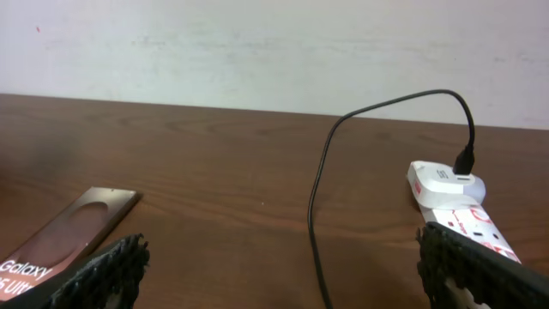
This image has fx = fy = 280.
Prompt: Euclidean distance, fingertips → the black plug?
Response: 0.306 m

